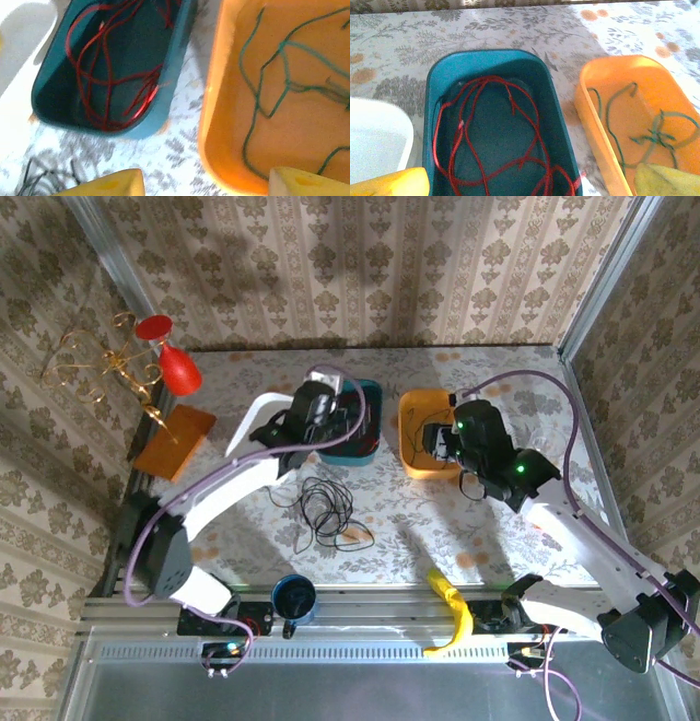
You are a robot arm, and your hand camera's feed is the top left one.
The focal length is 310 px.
From the viewpoint of this photo, the orange tub at (216, 82) is 31 cm away.
